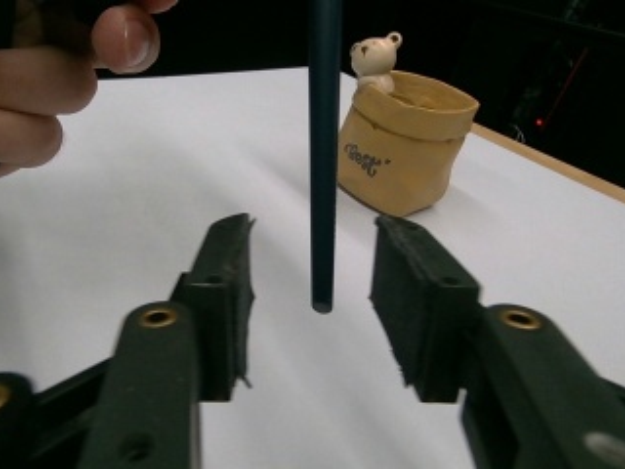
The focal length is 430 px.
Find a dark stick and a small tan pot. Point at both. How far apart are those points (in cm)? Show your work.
Dark stick: pixel (327, 131), depth ~ 7.6 cm
Small tan pot: pixel (405, 129), depth ~ 25.4 cm
Difference in the image plane ~ 8.1 cm
Depth difference = 25.4 - 7.6 = 17.8 cm
Straight-line distance = sqrt(difference in the image plane**2 + depth difference**2) = sqrt(8.1**2 + 17.8**2) = 19.6 cm
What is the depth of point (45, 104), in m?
0.135
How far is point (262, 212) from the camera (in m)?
0.273
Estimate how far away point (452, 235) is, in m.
0.281
